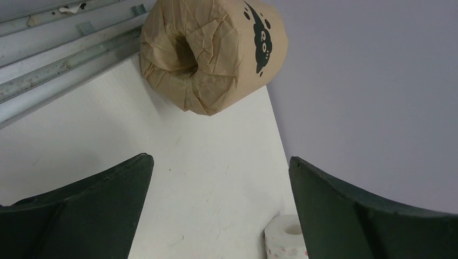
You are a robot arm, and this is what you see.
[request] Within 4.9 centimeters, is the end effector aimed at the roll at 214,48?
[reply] Yes
